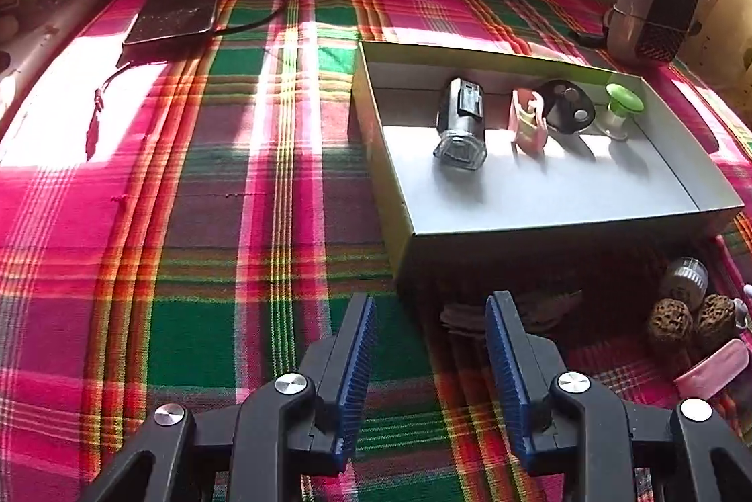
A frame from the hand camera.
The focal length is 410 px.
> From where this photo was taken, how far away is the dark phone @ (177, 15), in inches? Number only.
10.6
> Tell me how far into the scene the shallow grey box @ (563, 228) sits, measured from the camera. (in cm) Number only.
17.3
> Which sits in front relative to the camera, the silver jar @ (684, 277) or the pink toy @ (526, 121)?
silver jar
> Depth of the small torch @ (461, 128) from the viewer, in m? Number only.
0.223
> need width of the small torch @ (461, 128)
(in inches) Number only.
1.0
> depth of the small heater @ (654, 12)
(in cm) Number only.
36.5
